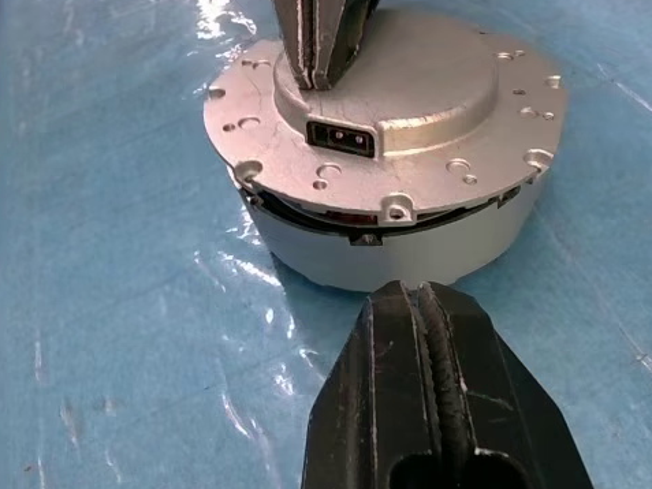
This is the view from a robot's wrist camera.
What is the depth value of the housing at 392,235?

I'd estimate 118 mm.

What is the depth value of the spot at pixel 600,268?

I'd estimate 150 mm.

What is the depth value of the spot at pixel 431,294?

I'd estimate 88 mm.

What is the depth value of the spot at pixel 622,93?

I'd estimate 192 mm.

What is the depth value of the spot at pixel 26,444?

I'd estimate 158 mm.

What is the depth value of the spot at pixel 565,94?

I'd estimate 135 mm.

